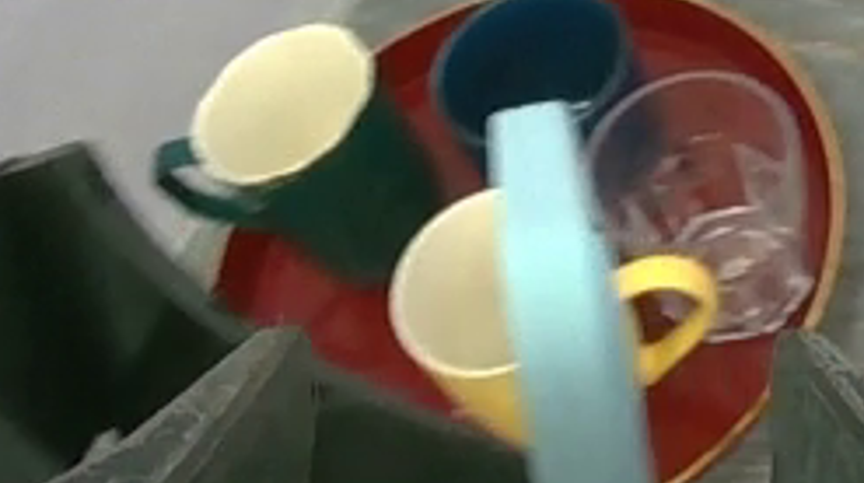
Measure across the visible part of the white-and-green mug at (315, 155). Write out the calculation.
Real span ≈ 8.1 cm
Edges: (262, 226), (376, 76)
Apparent span = sqrt((376 - 262)^2 + (226 - 76)^2) = 188 px
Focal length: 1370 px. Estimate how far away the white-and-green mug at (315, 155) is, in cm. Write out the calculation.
Distance = focal length * real span / apparent span = 1370 * 8.1 / 188 = 59.0 cm
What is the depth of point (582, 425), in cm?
15.8
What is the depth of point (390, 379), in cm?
62.2
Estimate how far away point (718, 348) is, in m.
0.58
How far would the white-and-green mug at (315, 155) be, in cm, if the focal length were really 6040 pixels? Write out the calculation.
Distance = focal length * real span / apparent span = 6040 * 8.1 / 188 = 260.2 cm
